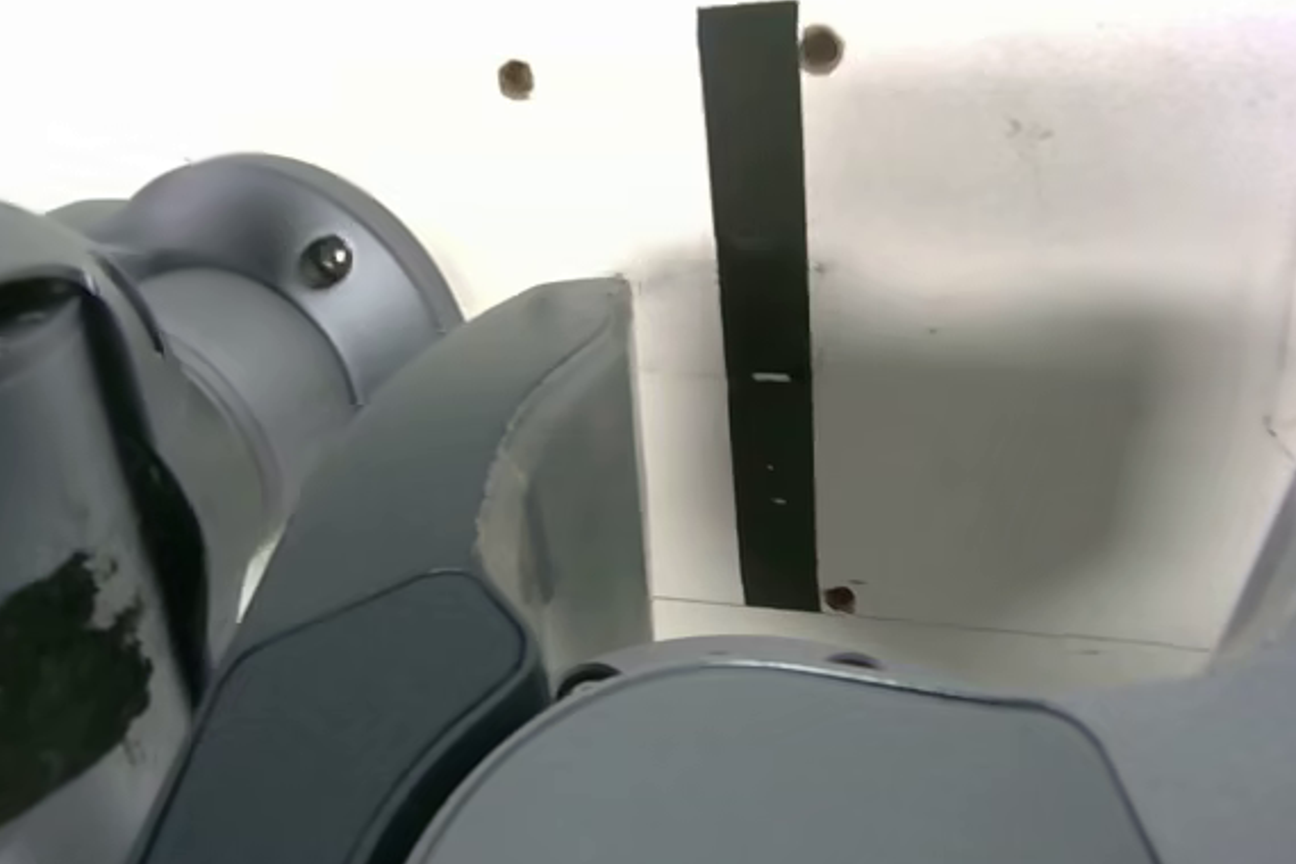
the strip seen at 758,301 measured width: 1.9 centimetres
